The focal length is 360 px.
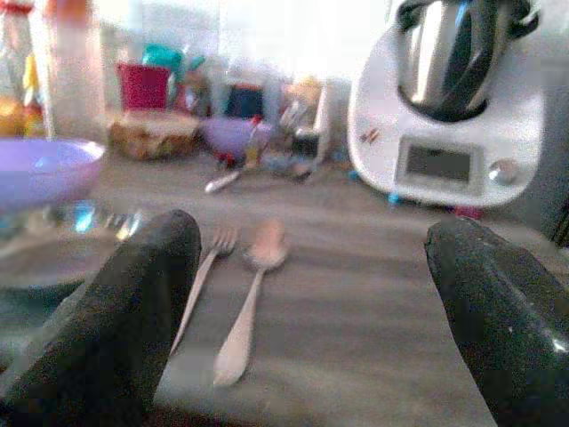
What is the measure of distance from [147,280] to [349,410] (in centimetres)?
16.8

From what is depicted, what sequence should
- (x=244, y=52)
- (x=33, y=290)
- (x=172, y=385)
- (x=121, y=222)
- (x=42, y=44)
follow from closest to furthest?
1. (x=172, y=385)
2. (x=33, y=290)
3. (x=121, y=222)
4. (x=42, y=44)
5. (x=244, y=52)

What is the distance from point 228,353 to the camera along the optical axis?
0.706ft

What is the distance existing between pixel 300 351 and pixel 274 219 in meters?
0.214

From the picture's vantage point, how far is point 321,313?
0.267m

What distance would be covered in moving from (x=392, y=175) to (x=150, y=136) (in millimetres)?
391

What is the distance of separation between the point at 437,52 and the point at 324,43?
0.930ft

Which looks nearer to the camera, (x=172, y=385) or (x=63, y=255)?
(x=172, y=385)

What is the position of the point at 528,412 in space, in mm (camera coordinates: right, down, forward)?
(43, 36, 63)

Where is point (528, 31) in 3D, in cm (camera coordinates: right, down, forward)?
(36.7, -26.6, 53.9)

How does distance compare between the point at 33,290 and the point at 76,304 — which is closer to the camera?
the point at 76,304

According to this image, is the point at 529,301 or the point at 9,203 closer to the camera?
the point at 529,301

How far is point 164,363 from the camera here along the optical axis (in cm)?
7.5

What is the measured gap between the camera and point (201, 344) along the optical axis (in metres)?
0.222

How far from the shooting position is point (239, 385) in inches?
7.81

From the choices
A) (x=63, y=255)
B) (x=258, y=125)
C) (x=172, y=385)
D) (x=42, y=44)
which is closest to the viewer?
(x=172, y=385)

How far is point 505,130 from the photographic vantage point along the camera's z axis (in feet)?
1.770

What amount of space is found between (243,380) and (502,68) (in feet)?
2.054

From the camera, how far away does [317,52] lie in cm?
75.8

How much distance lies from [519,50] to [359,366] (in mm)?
607

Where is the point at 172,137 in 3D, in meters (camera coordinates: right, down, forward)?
(-0.187, -0.120, 0.605)

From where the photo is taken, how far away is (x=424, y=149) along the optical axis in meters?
0.541

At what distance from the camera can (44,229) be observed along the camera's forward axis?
0.307 meters
